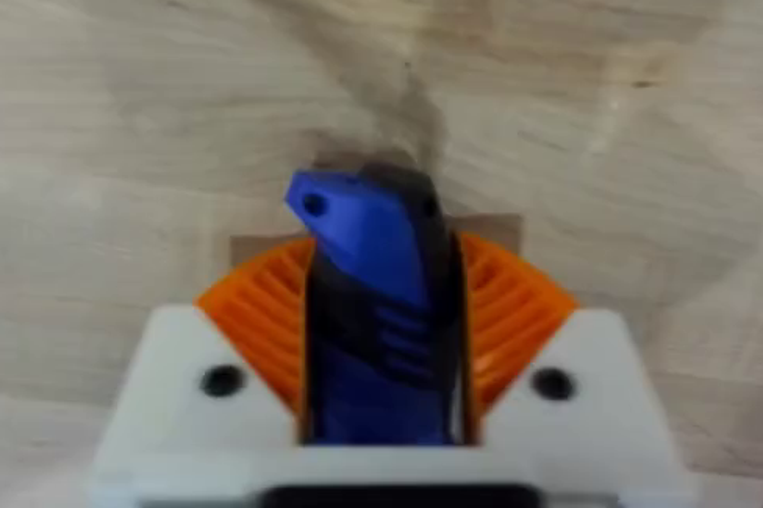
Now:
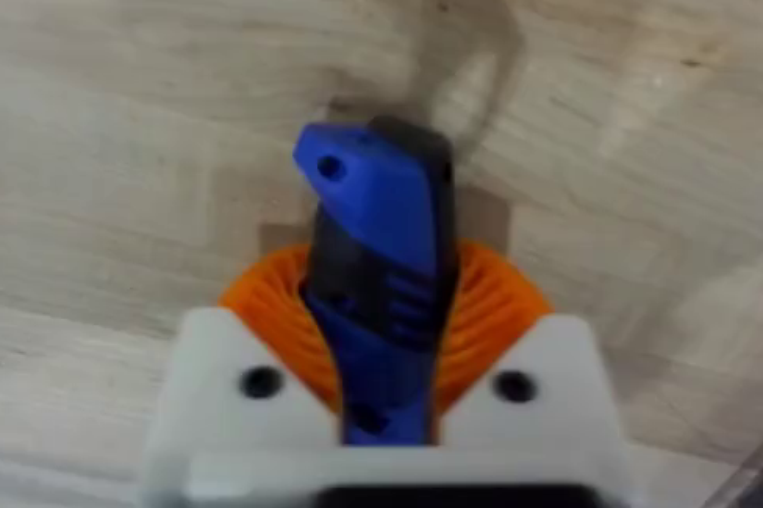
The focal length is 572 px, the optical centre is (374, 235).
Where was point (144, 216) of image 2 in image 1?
[151, 290]
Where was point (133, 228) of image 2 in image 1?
[142, 304]
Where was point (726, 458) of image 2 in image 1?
[762, 474]
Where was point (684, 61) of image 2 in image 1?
[634, 84]
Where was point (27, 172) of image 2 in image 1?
[39, 261]
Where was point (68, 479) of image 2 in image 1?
out of view
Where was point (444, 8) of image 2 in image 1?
[407, 65]
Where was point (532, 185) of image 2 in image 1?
[514, 215]
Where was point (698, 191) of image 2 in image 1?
[673, 202]
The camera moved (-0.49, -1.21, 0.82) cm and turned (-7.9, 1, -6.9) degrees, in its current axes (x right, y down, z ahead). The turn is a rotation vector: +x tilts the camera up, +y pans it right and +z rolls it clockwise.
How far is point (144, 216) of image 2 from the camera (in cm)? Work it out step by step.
Same point in image 1: (151, 290)
Lens distortion: small
Corrected for the turn = (151, 290) rotated by (7.9, -1, 6.9) degrees = (139, 183)
Disparity in y = 183 - 216 = -33 px
Pixels from centre = 183 - 235 = -52 px
Depth = (focal length * move down - pixels from centre * move ahead) / disparity = (572 * (-1.21) - (-52) * 0.82) / (-33) = (-692.12 - (-42.64)) / (-33) = -649.48 / (-33) = 19.7 cm
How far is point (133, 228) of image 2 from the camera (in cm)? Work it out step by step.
Same point in image 1: (142, 304)
Lens distortion: small
Corrected for the turn = (142, 304) rotated by (7.9, -1, 6.9) degrees = (129, 196)
Disparity in y = 196 - 228 = -32 px
Pixels from centre = 196 - 235 = -39 px
Depth = (focal length * move down - pixels from centre * move ahead) / disparity = (572 * (-1.21) - (-39) * 0.82) / (-32) = (-692.12 - (-31.98)) / (-32) = -660.14 / (-32) = 20.6 cm
